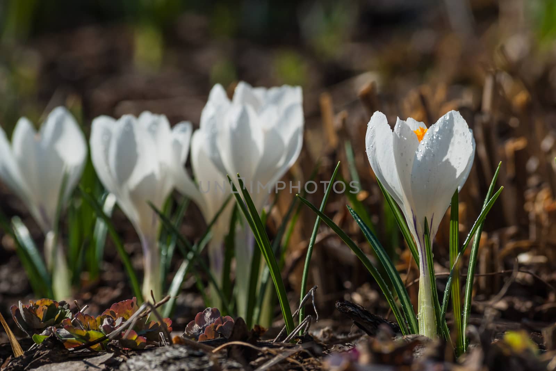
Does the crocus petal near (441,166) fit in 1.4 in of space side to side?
Yes
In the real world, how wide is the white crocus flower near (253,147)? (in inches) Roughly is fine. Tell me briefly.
Probably around 2 in.
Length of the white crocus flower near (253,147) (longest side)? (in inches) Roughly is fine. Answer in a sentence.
It measures roughly 5 in.
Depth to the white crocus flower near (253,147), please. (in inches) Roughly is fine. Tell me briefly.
Somewhere near 16 in.
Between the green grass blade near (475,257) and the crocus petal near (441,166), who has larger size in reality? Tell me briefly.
Going with the green grass blade.
